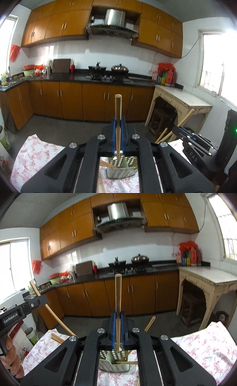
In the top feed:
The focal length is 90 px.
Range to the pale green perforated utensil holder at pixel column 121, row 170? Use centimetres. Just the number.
22.3
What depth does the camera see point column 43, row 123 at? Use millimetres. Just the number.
1169
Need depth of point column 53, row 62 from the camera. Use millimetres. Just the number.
1439
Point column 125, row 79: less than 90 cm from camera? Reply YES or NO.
NO
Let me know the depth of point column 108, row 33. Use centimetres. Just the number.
133.7
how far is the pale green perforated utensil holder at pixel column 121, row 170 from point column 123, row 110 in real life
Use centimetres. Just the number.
132.4
